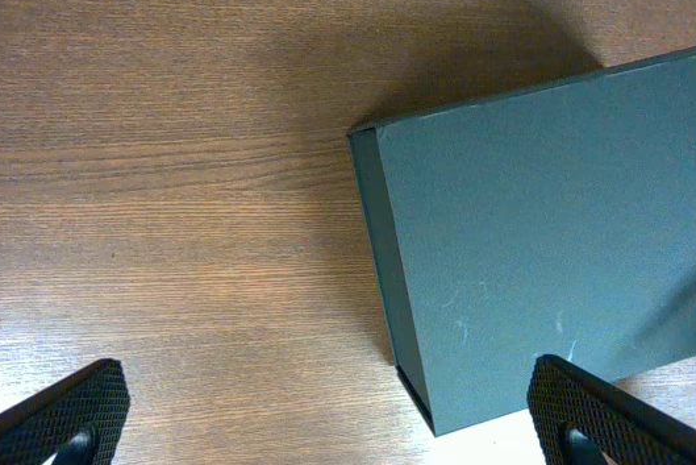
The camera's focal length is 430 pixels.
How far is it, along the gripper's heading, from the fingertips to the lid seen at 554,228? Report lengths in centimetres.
14.1 cm.
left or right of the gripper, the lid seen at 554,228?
That's right.
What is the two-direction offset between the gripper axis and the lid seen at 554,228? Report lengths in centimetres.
Go 12.3 cm right and 3.1 cm down.
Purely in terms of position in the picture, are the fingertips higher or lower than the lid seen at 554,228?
The fingertips are lower in the picture.
